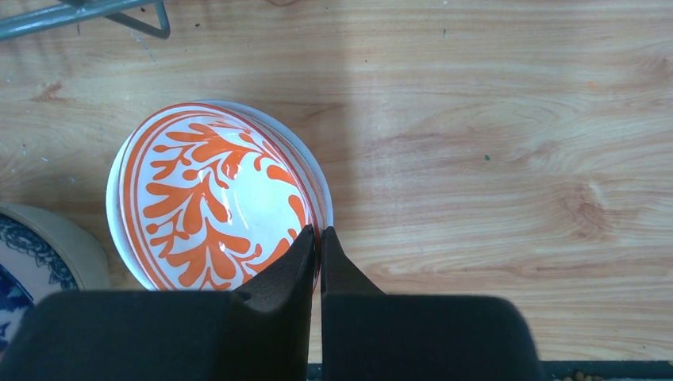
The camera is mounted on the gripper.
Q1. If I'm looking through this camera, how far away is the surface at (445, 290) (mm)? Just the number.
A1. 239

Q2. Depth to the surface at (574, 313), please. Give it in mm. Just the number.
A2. 240

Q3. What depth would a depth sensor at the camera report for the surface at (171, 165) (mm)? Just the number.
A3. 181

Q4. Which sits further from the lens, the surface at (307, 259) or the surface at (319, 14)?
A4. surface at (319, 14)

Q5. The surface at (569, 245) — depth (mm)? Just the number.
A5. 229

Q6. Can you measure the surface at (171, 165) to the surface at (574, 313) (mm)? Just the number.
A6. 283

